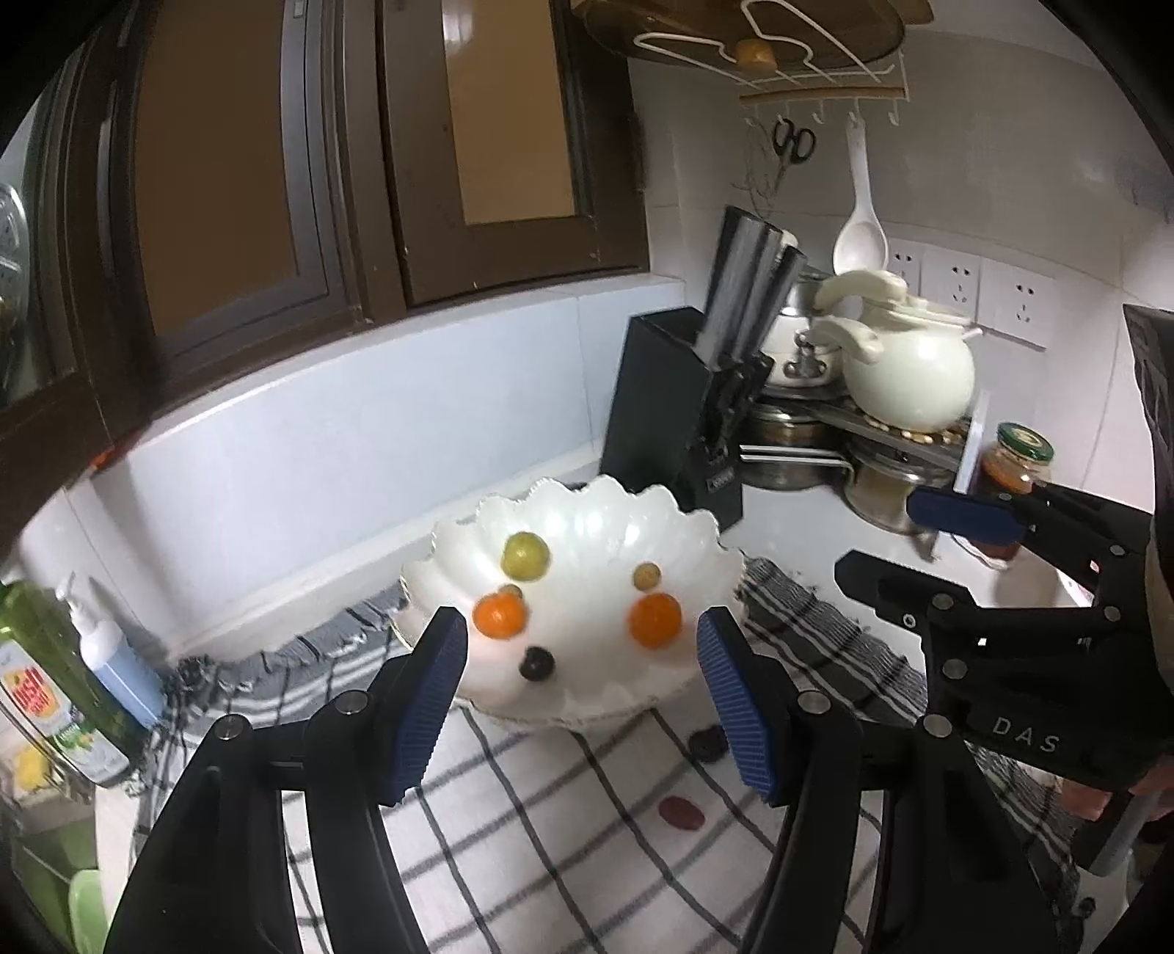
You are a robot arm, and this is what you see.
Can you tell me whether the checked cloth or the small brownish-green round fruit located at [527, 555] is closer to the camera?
the checked cloth
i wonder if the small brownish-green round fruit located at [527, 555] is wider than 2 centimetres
yes
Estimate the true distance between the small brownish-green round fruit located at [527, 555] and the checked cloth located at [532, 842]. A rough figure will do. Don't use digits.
twenty-five centimetres
